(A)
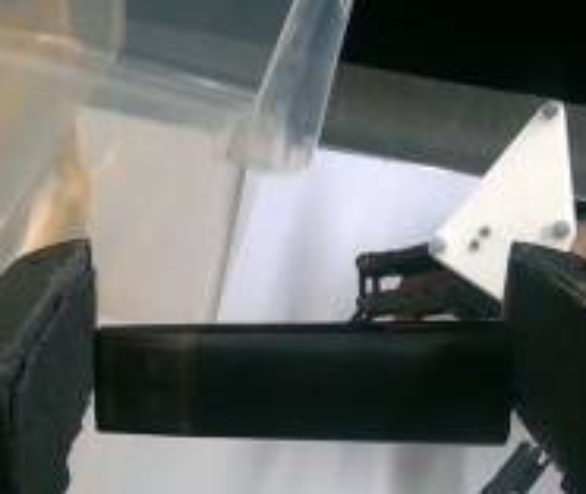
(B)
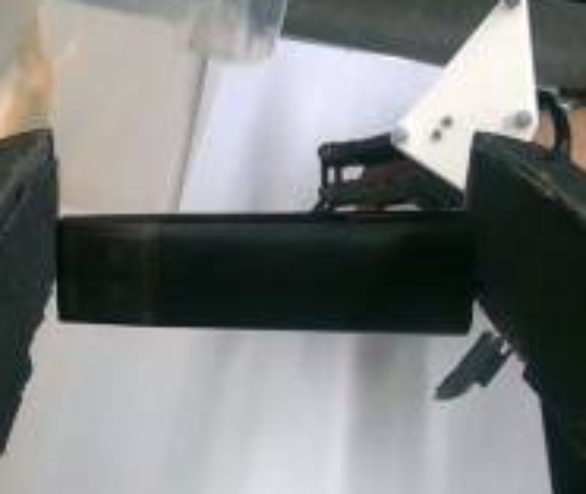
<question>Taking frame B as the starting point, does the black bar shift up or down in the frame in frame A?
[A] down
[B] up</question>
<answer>A</answer>
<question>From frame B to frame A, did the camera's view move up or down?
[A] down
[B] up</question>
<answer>B</answer>
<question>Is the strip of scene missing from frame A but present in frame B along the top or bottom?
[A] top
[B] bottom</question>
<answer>B</answer>
